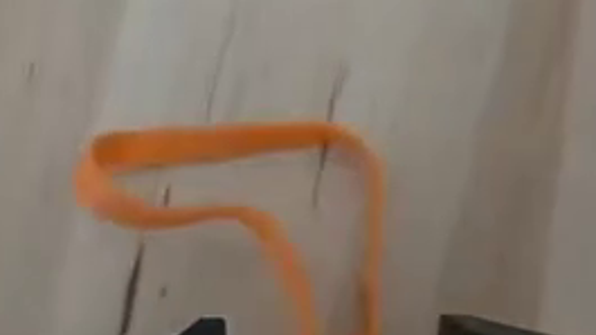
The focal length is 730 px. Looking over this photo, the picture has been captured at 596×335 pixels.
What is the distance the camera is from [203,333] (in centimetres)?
9.1

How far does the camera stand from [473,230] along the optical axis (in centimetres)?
14.1

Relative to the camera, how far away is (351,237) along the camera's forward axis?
0.452 ft

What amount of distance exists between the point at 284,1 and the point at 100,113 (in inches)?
1.66

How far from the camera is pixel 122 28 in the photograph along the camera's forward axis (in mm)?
140

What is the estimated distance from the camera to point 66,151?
0.439 ft

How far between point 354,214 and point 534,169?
0.037 meters

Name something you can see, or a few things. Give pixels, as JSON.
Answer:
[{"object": "single loose orange band", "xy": [237, 142]}]

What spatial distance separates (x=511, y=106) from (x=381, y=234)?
3.7 centimetres

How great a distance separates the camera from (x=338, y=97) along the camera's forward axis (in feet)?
0.470

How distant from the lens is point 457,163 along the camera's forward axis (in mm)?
144

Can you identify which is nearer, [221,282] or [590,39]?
[221,282]

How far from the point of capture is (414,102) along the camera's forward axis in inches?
5.71

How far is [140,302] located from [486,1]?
91mm

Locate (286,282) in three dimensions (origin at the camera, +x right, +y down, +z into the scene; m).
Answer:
(-0.002, 0.021, 0.134)

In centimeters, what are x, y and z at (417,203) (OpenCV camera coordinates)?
(2.3, 0.7, 14.1)
